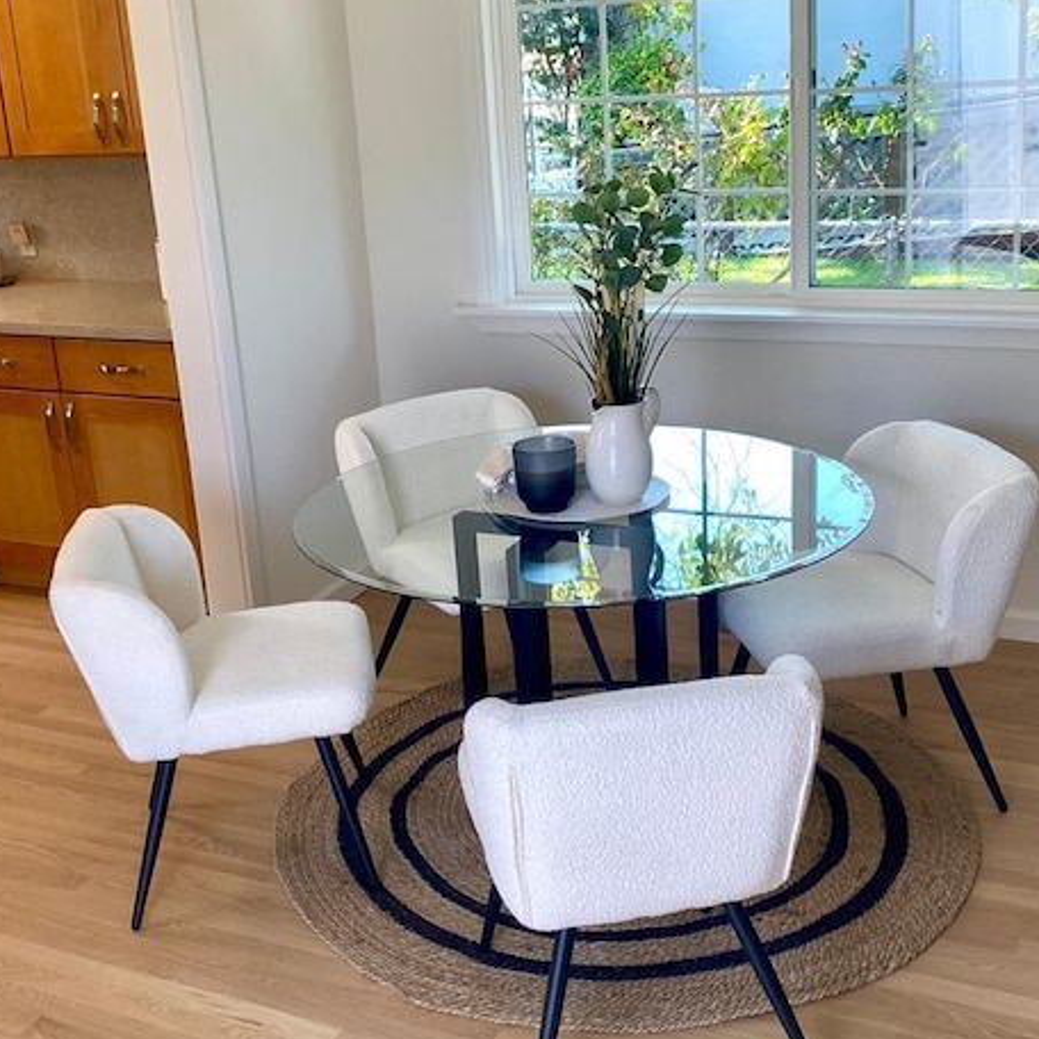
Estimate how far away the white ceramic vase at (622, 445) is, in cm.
263.7
